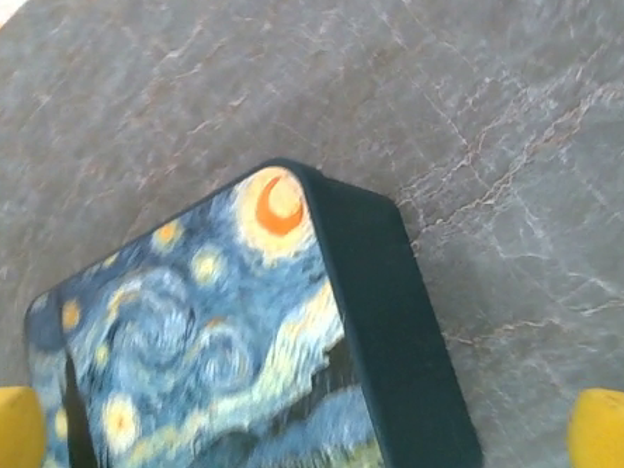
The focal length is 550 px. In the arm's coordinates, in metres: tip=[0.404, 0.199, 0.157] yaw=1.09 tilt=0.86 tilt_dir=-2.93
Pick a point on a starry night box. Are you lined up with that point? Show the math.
Starry night box: at (245, 380)
Spot straight below the gripper: (527, 352)
Gap right in the image ≈ -0.071 m
Gap up in the image ≈ -0.007 m
Image right, in the arm's axes = (cos(yaw), sin(yaw)) = (cos(1.09), sin(1.09)) = (0.462, 0.887)
Image up, in the arm's axes = (-sin(yaw), cos(yaw)) = (-0.887, 0.462)
Move = gap right × image right + gap up × image up = -0.071 × (0.462, 0.887) + (-0.007) × (-0.887, 0.462) = (-0.027, -0.066) m
Goal = tip + move = (0.404, 0.199) + (-0.027, -0.066) = (0.377, 0.133) m
Length of the move = √((-0.027)² + (-0.066)²) = 0.071 m
Lined up (within 0.02 m)? 0.071 ≥ 0.02, so no
